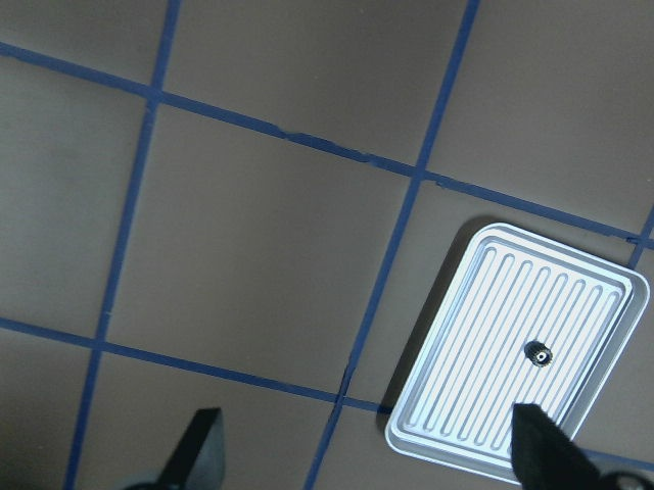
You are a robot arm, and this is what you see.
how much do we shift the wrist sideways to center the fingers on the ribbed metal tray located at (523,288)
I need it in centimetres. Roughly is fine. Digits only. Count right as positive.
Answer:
+18
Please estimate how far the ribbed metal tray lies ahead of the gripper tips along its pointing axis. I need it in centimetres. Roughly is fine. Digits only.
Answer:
30
